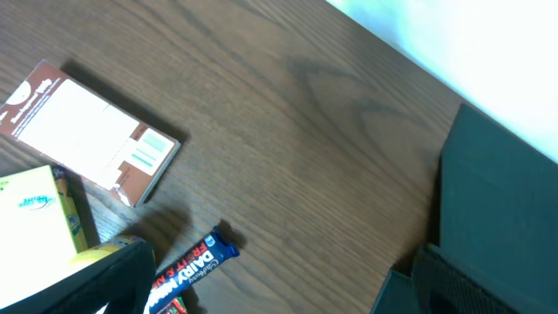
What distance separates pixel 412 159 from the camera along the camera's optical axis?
14.15 inches

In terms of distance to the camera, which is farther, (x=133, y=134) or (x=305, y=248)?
(x=305, y=248)

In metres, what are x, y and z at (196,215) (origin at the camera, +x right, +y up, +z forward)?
(-0.091, -0.063, 0.306)

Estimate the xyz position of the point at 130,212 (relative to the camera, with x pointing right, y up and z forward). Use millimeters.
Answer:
(-158, -58, 294)

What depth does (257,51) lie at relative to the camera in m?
0.336

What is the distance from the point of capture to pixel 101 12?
1.013 feet

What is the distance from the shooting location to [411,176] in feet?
1.170

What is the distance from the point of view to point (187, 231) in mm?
302

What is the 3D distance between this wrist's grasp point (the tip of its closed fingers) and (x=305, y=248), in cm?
24.1

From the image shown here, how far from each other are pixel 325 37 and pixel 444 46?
0.477 ft

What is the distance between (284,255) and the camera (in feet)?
1.045

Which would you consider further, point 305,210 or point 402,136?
point 402,136

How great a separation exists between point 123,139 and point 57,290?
9.50 inches

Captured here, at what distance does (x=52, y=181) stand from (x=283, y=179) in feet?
0.740

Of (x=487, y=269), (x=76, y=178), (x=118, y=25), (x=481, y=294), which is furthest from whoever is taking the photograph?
(x=487, y=269)

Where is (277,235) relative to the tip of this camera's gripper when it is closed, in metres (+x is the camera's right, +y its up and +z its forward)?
(-0.003, -0.055, 0.224)

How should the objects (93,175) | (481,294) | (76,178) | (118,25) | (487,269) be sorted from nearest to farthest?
(481,294)
(93,175)
(76,178)
(118,25)
(487,269)

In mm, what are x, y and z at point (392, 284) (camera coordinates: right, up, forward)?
(134, -153, 337)

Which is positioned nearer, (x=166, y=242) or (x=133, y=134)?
(x=133, y=134)

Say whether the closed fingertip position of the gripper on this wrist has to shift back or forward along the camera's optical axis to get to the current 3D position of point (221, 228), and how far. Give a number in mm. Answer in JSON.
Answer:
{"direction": "forward", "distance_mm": 214}

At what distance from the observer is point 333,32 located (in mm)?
356

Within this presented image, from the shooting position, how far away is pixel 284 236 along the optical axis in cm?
32.0

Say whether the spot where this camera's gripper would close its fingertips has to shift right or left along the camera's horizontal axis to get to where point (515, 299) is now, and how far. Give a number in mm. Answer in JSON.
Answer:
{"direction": "right", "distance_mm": 50}

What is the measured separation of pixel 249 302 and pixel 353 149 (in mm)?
211

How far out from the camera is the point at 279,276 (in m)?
0.315

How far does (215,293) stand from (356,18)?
0.372 meters

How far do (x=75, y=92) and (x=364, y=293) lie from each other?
1.232 ft
